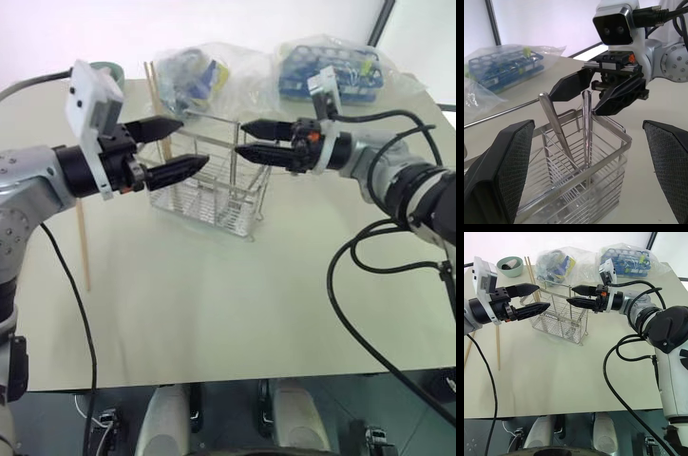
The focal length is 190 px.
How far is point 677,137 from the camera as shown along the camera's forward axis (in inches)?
2.92

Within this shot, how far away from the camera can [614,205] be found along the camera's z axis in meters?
0.27

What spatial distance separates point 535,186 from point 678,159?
268mm

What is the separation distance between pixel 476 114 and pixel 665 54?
42.5 cm

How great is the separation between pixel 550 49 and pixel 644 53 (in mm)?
540

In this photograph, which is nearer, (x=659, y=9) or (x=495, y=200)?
(x=495, y=200)

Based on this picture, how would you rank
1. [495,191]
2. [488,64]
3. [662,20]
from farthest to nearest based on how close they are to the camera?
[488,64], [662,20], [495,191]

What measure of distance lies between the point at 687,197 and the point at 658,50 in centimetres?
23.1

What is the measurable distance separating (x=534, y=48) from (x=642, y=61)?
0.54 metres

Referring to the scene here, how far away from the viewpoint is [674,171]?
0.244ft

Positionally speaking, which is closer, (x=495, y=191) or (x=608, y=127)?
(x=495, y=191)

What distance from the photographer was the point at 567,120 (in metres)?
0.23

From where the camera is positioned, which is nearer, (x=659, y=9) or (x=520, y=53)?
(x=659, y=9)

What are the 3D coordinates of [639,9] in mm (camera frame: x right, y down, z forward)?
(64, -103, 186)

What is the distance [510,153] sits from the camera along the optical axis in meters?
0.07

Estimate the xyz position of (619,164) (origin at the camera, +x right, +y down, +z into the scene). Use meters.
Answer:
(0.049, 0.059, 0.207)

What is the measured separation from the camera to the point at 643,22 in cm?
18.7

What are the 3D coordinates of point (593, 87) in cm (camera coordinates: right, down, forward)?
(2.3, -3.2, 24.1)

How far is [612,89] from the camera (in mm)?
183

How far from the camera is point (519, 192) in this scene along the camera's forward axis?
2.97 inches

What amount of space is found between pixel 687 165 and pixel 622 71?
155 mm

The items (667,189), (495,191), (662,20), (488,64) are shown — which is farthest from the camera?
(488,64)

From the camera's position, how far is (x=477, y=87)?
499 mm
